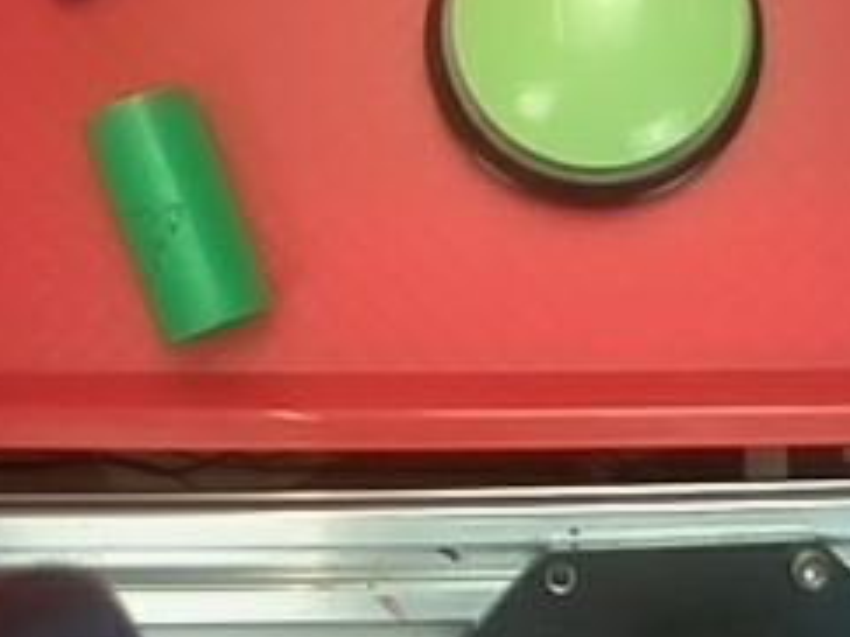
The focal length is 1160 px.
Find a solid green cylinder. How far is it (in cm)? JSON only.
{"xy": [152, 148], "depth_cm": 27.2}
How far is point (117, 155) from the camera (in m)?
0.27
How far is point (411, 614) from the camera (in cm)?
28.0
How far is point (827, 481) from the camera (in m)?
0.29
